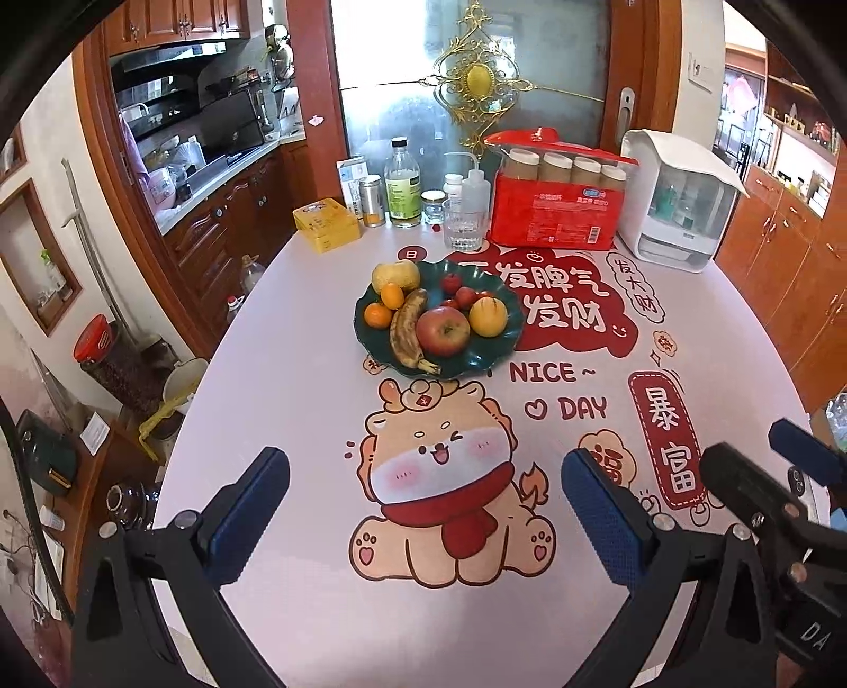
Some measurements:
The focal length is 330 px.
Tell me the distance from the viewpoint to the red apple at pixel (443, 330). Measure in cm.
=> Approximately 39 centimeters.
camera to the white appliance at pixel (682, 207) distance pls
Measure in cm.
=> That's 47 centimeters.
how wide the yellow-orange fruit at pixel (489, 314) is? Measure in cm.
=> 5 centimeters, roughly.
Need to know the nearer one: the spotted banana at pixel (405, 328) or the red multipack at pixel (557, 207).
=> the spotted banana
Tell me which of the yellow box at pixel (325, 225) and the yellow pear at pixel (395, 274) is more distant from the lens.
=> The yellow box, it's more distant.
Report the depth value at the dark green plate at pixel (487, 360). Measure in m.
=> 0.41 meters or so.
